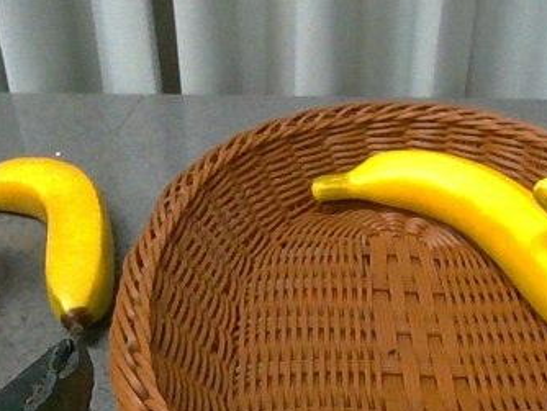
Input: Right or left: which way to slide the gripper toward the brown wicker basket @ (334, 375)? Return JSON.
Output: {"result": "right"}
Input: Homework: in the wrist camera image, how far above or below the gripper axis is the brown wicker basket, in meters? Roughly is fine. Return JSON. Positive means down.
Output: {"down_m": 0.15}
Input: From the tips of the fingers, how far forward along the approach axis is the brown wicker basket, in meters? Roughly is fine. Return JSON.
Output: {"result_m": 0.14}
